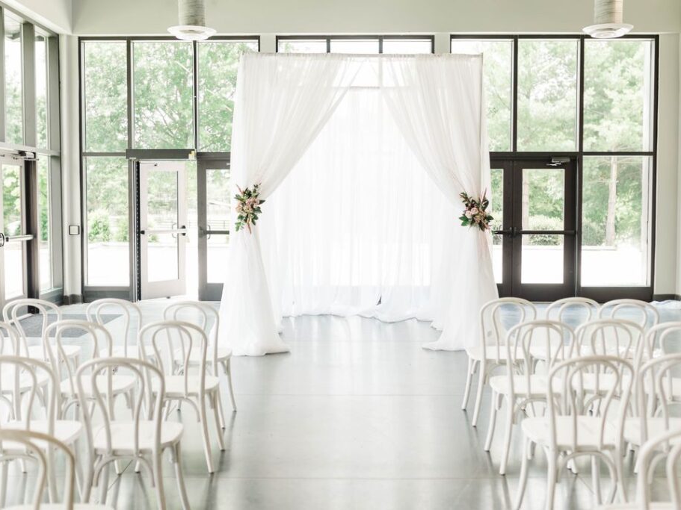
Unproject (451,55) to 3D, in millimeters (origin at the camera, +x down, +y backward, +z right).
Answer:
(-2142, -7701, 1196)

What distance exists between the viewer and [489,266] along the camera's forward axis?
7.19 meters

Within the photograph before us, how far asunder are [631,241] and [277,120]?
5.84 meters

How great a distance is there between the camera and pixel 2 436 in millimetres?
2086

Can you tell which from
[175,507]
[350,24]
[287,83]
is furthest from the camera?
[350,24]

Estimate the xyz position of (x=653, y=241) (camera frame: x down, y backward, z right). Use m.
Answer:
(-0.19, -10.30, 4.53)

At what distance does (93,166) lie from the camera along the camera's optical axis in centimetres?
1046

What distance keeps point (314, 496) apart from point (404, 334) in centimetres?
460

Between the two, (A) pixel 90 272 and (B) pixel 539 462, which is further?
(A) pixel 90 272

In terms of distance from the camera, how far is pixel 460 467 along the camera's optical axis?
398 centimetres

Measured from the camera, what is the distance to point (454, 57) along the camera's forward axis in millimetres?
7685

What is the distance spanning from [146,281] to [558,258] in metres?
6.06

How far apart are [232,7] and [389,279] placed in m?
4.44

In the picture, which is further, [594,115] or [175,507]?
[594,115]

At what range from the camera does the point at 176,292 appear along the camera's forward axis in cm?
1088

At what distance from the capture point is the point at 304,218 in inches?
364

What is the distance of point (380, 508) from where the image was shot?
3461 mm

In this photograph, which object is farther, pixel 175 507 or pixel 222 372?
pixel 222 372

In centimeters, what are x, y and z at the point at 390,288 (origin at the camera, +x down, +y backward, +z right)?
(43, -915, 64)

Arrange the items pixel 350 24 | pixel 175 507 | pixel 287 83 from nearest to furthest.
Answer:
pixel 175 507, pixel 287 83, pixel 350 24

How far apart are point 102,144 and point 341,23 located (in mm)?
3813

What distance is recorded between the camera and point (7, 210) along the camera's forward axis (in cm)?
898

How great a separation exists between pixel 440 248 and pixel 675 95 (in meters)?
4.42
